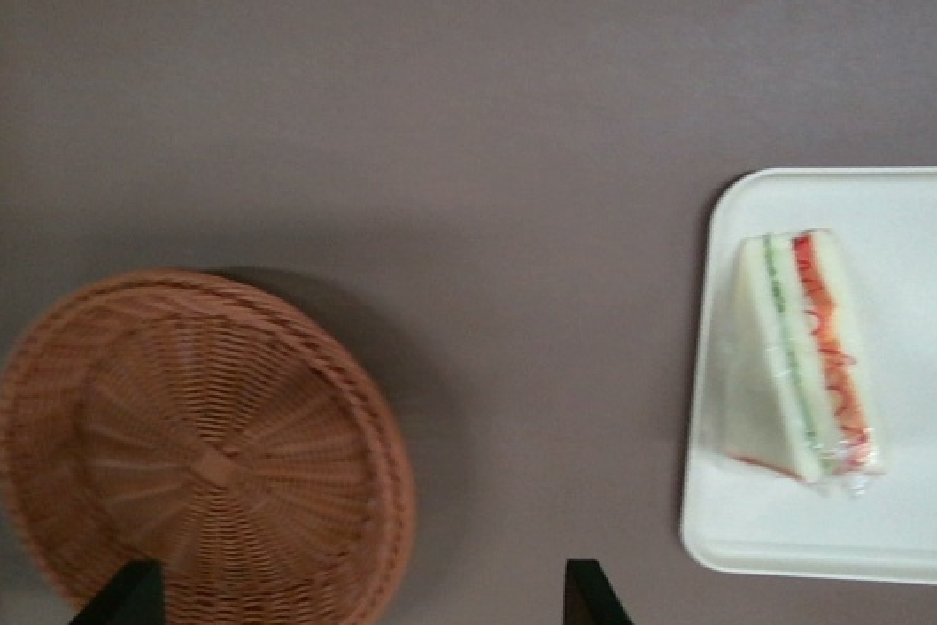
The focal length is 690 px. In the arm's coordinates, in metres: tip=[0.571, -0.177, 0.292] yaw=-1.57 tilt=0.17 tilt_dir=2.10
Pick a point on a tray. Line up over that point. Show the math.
Tray: at (932, 507)
Where the gripper would land: (483, 309)
Offset right in the image ≈ 0.291 m
Offset up in the image ≈ -0.125 m
Image right, in the arm's axes = (cos(yaw), sin(yaw)) = (cos(-1.57), sin(-1.57)) = (0.001, -1.000)
Image up, in the arm's axes = (-sin(yaw), cos(yaw)) = (1.000, 0.001)
Move = offset right · image right + offset up · image up = 0.291 · (0.001, -1.000) + (-0.125) · (1.000, 0.001) = (-0.125, -0.291) m
Target = tip + move = (0.571, -0.177) + (-0.125, -0.291) = (0.446, -0.468) m
Distance to move = √((-0.125)² + (-0.291)²) = 0.317 m
Lined up before the move (within 0.02 m)? 0.317 ≥ 0.02, so no
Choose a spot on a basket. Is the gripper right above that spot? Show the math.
Basket: at (208, 464)
Where the gripper would land: (483, 309)
Offset right in the image ≈ -0.194 m
Offset up in the image ≈ -0.113 m
Image right, in the arm's axes = (cos(yaw), sin(yaw)) = (cos(-1.57), sin(-1.57)) = (0.001, -1.000)
Image up, in the arm's axes = (-sin(yaw), cos(yaw)) = (1.000, 0.001)
Move = offset right · image right + offset up · image up = -0.194 · (0.001, -1.000) + (-0.113) · (1.000, 0.001) = (-0.113, 0.194) m
Target = tip + move = (0.571, -0.177) + (-0.113, 0.194) = (0.458, 0.017) m
Distance to move = √((-0.113)² + 0.194²) = 0.225 m
Lined up (within 0.02 m)? 0.225 ≥ 0.02, so no
